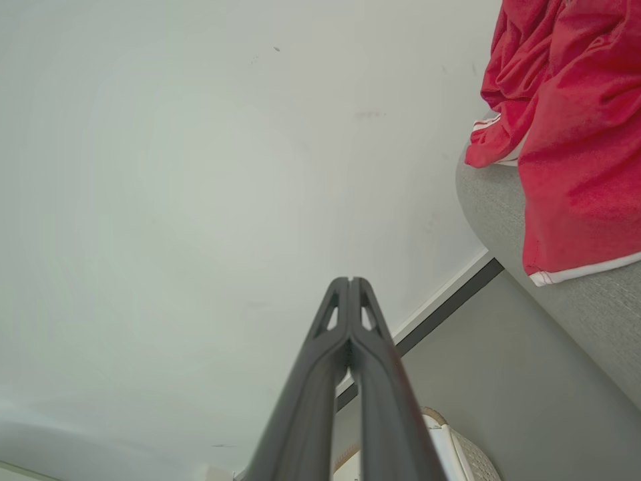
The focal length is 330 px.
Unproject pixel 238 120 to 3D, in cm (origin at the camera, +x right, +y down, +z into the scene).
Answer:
(-13.1, -19.0, 54.6)

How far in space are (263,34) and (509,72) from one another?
0.369 metres

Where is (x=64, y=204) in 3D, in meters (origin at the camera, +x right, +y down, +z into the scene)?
(-0.444, -0.062, 0.600)

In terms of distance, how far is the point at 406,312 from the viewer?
2.369 feet

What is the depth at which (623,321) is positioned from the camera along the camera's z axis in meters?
0.182

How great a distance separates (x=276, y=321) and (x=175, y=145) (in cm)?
39.0

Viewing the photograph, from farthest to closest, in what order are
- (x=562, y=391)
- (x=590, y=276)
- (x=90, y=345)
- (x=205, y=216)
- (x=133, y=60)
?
(x=90, y=345) > (x=205, y=216) > (x=133, y=60) > (x=562, y=391) > (x=590, y=276)

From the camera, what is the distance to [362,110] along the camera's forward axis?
0.540m

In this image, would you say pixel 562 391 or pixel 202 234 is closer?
pixel 562 391

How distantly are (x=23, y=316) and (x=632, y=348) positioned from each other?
3.203ft

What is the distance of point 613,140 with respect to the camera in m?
0.171

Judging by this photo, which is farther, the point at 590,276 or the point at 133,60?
the point at 133,60

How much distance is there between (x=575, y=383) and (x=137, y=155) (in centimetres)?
78.3

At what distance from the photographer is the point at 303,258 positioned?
656 mm

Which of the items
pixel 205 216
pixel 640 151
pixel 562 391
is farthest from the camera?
pixel 205 216

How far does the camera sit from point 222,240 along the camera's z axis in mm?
634

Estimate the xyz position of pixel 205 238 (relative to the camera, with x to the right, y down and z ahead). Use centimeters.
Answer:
(-21.6, -0.2, 63.3)

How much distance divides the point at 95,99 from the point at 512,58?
56.9 centimetres

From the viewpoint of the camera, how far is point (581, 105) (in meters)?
0.174

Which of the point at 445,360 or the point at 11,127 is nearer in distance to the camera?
the point at 11,127

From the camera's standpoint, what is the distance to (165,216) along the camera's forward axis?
2.012 ft

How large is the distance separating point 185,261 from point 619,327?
0.653 metres

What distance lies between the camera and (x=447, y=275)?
0.682 m
